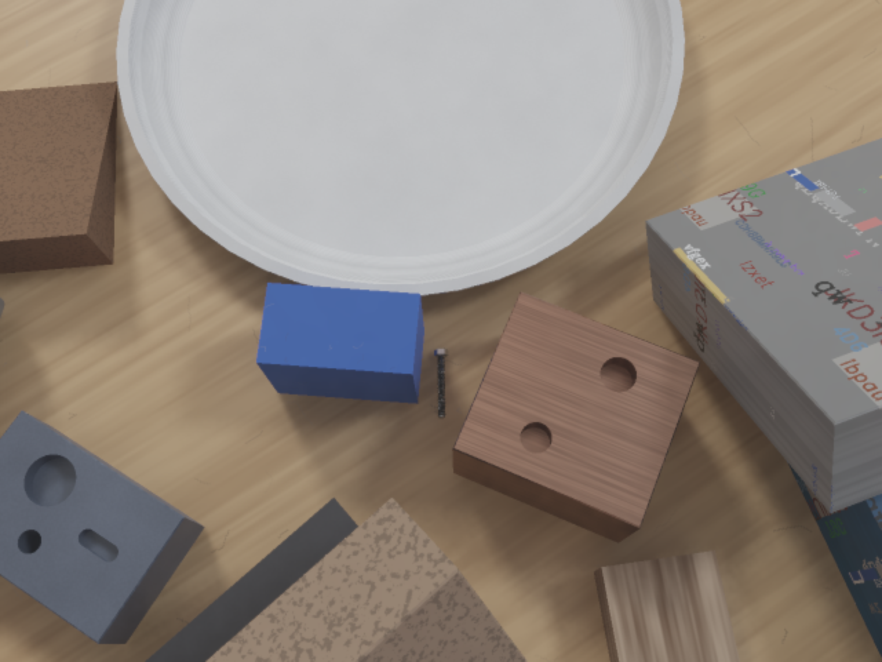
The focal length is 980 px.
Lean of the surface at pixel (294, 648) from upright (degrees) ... 58
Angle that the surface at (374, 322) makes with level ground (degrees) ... 0
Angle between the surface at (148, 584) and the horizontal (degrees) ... 89
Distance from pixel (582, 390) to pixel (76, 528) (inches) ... 7
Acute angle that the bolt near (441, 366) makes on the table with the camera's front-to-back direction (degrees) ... 3
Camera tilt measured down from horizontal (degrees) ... 72
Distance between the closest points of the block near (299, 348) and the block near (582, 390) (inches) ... 1
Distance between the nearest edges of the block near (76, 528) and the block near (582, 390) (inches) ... 4
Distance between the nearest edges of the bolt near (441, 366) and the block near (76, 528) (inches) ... 4
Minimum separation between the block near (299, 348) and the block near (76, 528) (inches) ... 2
